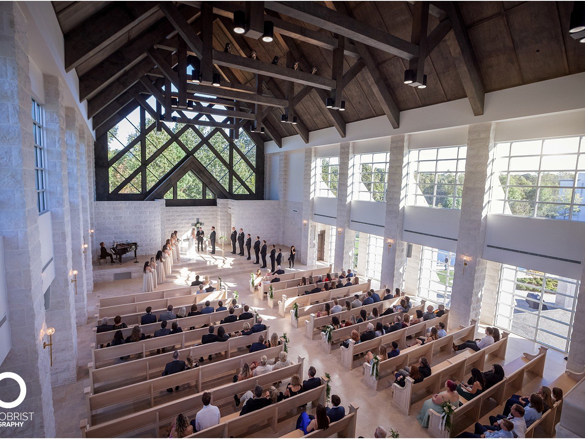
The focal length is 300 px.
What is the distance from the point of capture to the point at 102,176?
15920 millimetres

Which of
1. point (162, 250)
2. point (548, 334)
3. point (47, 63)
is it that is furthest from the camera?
point (162, 250)

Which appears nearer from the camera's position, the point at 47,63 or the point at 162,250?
the point at 47,63

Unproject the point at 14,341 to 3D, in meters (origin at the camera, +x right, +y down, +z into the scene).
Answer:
(-3.84, 1.69, 4.02)

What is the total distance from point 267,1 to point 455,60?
6.07 meters

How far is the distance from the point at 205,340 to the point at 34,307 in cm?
388

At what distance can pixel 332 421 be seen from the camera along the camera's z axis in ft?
16.9

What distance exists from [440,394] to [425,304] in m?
5.00

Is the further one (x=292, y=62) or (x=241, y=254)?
(x=241, y=254)

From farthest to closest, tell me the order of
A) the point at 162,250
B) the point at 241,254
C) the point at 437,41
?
the point at 241,254 → the point at 162,250 → the point at 437,41

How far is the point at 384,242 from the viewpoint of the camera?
1318 cm

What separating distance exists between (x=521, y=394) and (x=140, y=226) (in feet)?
54.1

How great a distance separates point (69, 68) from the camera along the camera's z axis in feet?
20.8

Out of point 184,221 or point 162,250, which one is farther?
point 184,221

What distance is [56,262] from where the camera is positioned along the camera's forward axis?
687 centimetres

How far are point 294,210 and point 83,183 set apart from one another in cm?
1154

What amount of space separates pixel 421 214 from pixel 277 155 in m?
11.4

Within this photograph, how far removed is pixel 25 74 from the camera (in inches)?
159

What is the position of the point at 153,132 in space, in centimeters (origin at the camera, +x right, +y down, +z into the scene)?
(-803, -501, 1704)

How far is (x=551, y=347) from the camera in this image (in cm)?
969

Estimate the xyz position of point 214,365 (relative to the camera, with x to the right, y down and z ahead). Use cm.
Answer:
(-171, 317, 648)

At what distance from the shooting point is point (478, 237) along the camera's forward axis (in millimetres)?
9993

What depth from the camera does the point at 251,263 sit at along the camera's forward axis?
53.3ft
